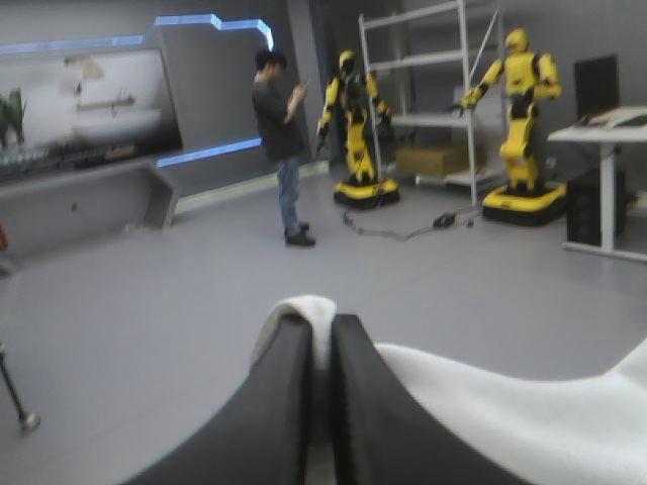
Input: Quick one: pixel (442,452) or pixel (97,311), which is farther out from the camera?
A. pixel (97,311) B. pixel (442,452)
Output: A
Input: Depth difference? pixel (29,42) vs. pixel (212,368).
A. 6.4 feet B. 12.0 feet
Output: A
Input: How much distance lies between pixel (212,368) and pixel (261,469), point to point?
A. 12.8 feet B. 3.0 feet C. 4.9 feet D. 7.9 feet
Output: D
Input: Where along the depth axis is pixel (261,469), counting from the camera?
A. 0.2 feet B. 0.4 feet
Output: A
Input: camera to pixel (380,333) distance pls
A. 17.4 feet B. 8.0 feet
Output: B
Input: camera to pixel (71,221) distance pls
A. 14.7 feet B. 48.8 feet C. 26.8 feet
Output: A
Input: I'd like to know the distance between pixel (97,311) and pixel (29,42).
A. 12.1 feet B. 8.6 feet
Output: B
